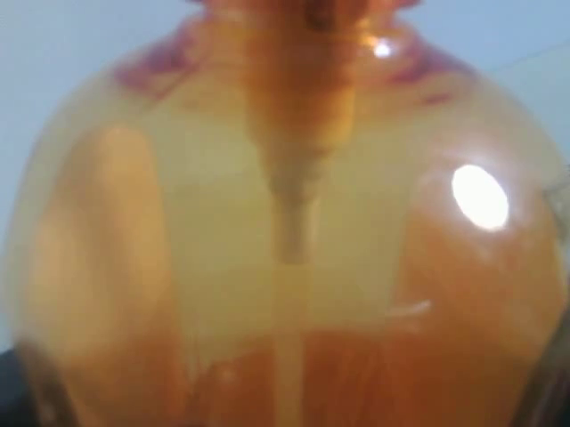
In camera coordinates, pixel column 550, row 21 has a depth of 434 millimetres.
Looking through the camera, pixel column 35, row 55 is about 371 millimetres away.
The vector from pixel column 550, row 21 to pixel column 16, row 134 has a length of 520 millimetres.
